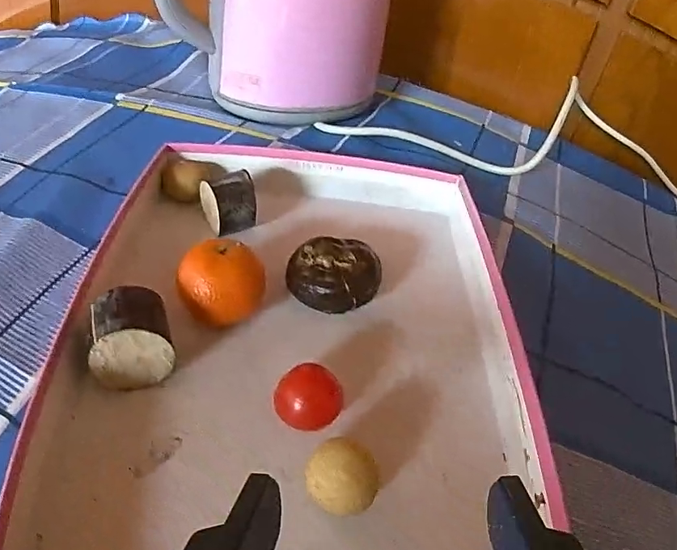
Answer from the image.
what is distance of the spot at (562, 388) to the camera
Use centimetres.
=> 22.7 centimetres
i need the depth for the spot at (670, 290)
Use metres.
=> 0.322 metres
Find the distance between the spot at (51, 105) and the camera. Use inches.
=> 15.5 inches
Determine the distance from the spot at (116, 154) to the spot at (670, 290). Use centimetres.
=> 42.6 centimetres
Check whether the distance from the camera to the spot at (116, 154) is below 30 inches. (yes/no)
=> yes
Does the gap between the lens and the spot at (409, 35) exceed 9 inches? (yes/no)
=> yes
